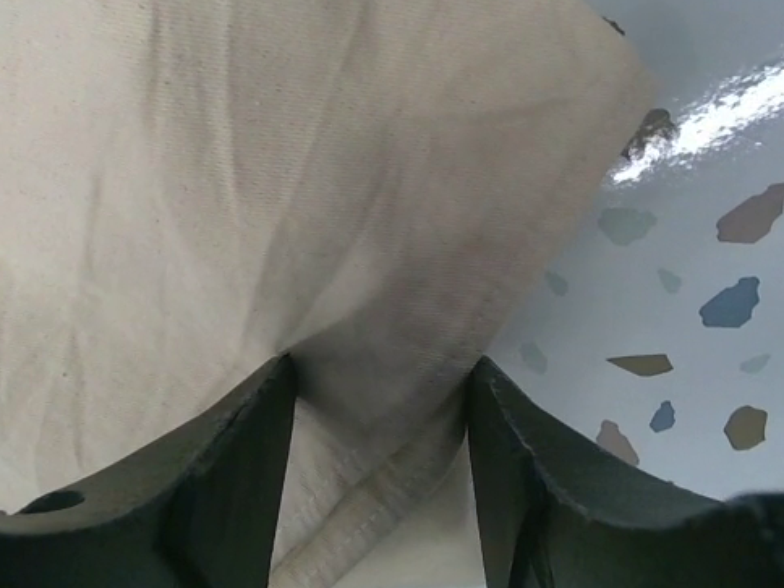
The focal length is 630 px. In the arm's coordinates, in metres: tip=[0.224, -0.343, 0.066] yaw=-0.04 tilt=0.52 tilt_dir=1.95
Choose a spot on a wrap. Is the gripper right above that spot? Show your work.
Wrap: pixel (211, 112)
Going straight down, the gripper lands at: (391, 346)
Gap right in the image ≈ -0.046 m
Gap up in the image ≈ 0.055 m
Image right, in the arm's axes = (cos(yaw), sin(yaw)) = (cos(-0.04), sin(-0.04)) = (0.999, -0.040)
Image up, in the arm's axes = (-sin(yaw), cos(yaw)) = (0.040, 0.999)
Move = gap right × image right + gap up × image up = -0.046 × (0.999, -0.040) + 0.055 × (0.040, 0.999) = (-0.044, 0.057) m
Goal = tip + move = (0.224, -0.343) + (-0.044, 0.057) = (0.180, -0.286) m
Distance to move = √((-0.044)² + 0.057²) = 0.072 m
Lined up (within 0.02 m)? 0.072 ≥ 0.02, so no
